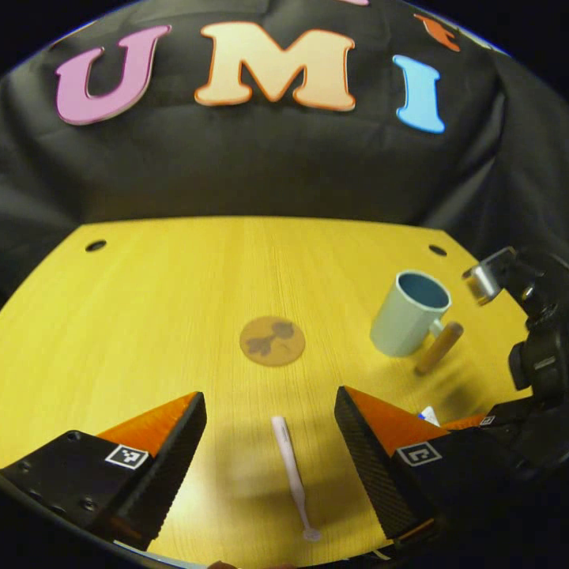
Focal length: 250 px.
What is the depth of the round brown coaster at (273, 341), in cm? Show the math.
Real size: about 8.5 cm
Opposite edges: (240, 341), (305, 341)
Size in pixels = 305 - 240 = 65 px
Distance from the camera = focal length * real size / size in pixels = 250 * 8.5 / 65 = 32.7 cm
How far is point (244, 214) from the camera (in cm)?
61.8
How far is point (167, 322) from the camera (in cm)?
33.9
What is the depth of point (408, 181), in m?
0.559
